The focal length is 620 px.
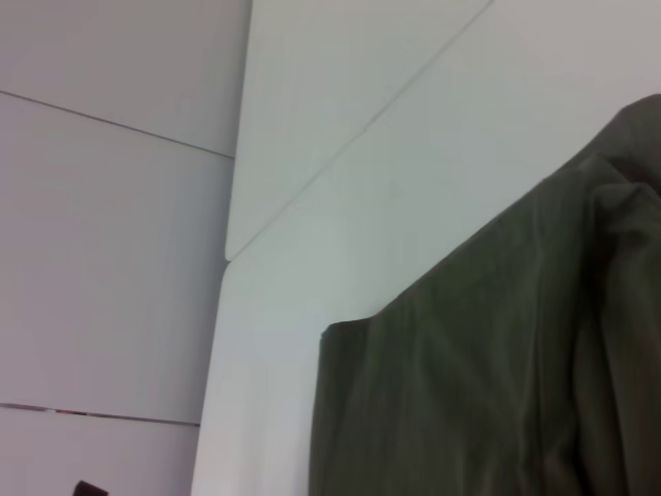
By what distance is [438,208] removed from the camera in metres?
0.394

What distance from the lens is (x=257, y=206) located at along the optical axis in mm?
773

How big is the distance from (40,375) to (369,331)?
1.711ft

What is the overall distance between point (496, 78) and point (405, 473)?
234mm

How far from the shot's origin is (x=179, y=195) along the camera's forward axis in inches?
35.49

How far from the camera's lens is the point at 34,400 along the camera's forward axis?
762mm

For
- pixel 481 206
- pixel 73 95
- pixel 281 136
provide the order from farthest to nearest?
pixel 73 95
pixel 281 136
pixel 481 206

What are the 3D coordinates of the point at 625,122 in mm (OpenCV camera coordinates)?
(122, -54, 268)

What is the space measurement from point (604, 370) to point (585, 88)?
0.141 meters

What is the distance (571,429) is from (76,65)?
2.786 ft

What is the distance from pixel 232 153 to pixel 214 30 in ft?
0.669

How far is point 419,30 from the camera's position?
469mm

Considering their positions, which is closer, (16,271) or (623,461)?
(623,461)

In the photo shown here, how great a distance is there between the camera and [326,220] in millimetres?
560

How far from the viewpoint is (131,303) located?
837 mm

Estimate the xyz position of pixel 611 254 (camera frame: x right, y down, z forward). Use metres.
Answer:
(0.101, 0.002, 0.231)

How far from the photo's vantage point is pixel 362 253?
0.480m

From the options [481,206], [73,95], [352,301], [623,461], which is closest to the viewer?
[623,461]

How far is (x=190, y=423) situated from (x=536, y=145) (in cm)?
65.5

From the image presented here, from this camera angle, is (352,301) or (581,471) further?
(352,301)

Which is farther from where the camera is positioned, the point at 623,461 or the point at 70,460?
the point at 70,460

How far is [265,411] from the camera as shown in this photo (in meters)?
0.599

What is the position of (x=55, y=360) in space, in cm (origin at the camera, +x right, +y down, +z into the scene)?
(-34.8, 13.7, 78.2)
